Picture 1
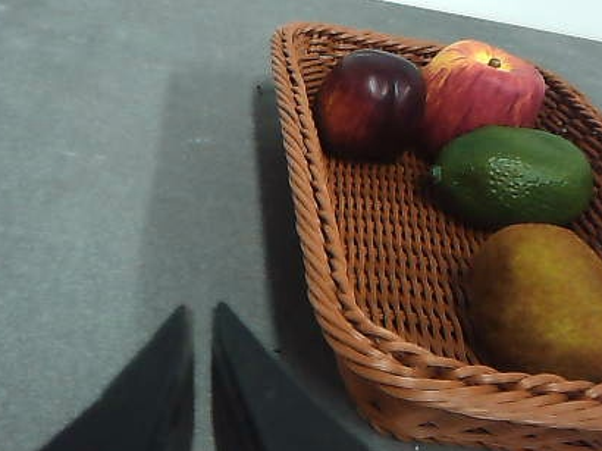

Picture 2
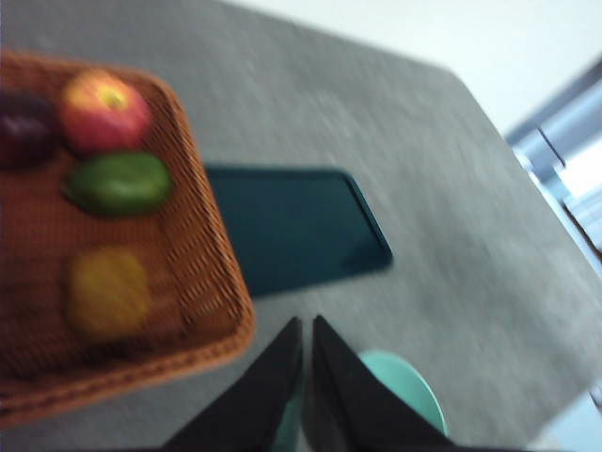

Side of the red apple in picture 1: right.
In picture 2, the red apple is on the left.
